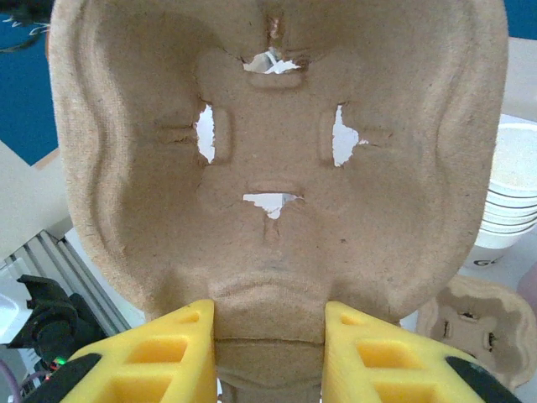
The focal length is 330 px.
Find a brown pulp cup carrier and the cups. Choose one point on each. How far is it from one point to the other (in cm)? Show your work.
Brown pulp cup carrier: pixel (268, 126), depth ~ 11.6 cm
Cups: pixel (508, 193), depth ~ 30.4 cm
Difference across the image ~ 22.5 cm
Depth difference = 30.4 - 11.6 = 18.8 cm
Straight-line distance = sqrt(difference across the image**2 + depth difference**2) = sqrt(22.5**2 + 18.8**2) = 29.3 cm
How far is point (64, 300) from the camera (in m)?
0.430
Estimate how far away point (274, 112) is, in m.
0.114
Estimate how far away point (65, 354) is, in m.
0.436
